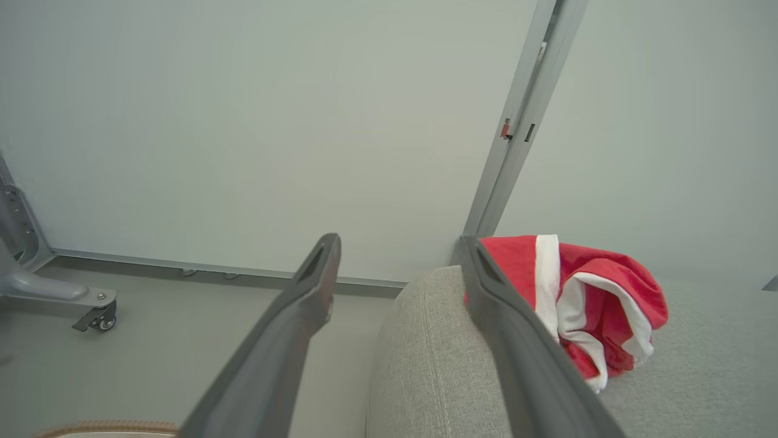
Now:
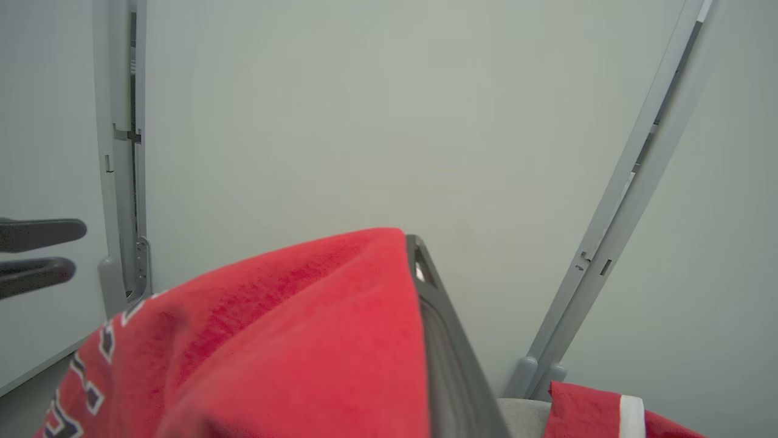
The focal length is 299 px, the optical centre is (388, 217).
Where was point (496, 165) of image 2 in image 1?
[408, 25]
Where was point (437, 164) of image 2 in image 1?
[340, 32]
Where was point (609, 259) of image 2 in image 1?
[532, 123]
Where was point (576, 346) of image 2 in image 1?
[507, 216]
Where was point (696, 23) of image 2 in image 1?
out of view
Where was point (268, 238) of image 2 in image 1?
[163, 157]
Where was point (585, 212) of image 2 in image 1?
[506, 72]
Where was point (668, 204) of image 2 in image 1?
[589, 53]
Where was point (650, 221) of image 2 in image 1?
[571, 75]
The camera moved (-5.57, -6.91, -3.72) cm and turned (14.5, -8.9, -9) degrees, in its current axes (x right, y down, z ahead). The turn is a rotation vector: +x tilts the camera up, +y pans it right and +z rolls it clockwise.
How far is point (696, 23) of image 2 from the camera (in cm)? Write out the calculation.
Same point in image 1: out of view, so can't triangulate
Estimated depth: about 43.6 cm
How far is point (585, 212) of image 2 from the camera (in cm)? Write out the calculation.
Same point in image 1: (506, 72)
Lens distortion: small
With the camera's turn undone = (506, 72) rotated by (-14.5, 8.9, 9) degrees = (567, 172)
Disparity in y = 172 - 212 = -40 px
Pixels from centre = 172 - 217 = -45 px
Depth = (focal length * move down - pixels from centre * move ahead) / disparity = (299 * (-6.91) - (-45) * (-3.72)) / (-40) = (-2066.09 - 167.4) / (-40) = -2233.49 / (-40) = 55.8 cm
